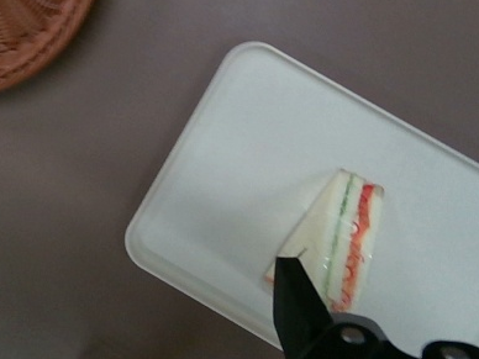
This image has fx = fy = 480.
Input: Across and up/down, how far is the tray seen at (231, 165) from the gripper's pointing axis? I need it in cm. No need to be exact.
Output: It's 7cm right and 6cm down.
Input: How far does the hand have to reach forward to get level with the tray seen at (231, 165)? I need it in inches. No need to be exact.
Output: Approximately 13in.
